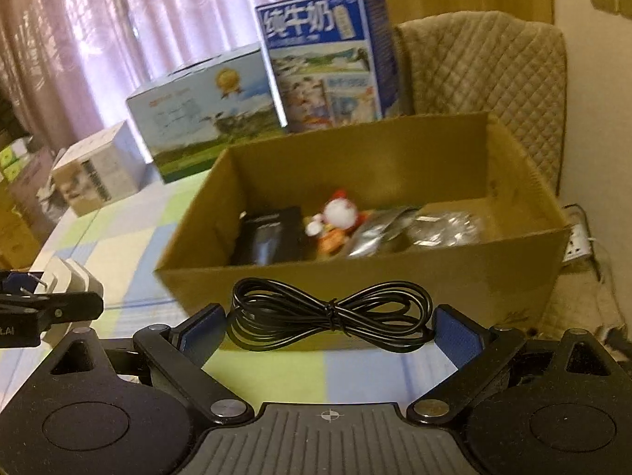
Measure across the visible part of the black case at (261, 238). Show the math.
Physical size ≈ 8.6 cm
Edge pixels: (235, 243), (305, 232)
Size in pixels = √((305 - 235)² + (243 - 232)²) = 71 px
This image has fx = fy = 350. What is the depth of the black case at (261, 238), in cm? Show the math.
Depth = focal length × physical size / size in pixels = 350 × 8.6 / 71 = 42.4 cm
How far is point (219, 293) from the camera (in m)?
0.272
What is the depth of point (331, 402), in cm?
28.0
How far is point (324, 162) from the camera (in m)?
0.426
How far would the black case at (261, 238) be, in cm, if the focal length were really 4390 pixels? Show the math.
Depth = focal length × physical size / size in pixels = 4390 × 8.6 / 71 = 531.7 cm
